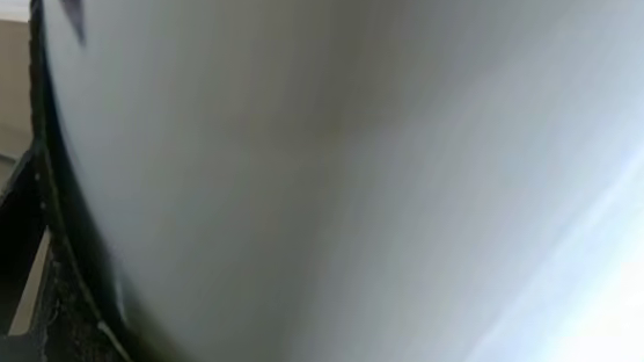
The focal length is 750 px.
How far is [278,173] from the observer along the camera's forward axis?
5.3 cm

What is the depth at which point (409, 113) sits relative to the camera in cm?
4.9

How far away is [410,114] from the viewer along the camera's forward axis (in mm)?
49

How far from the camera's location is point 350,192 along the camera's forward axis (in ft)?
0.174
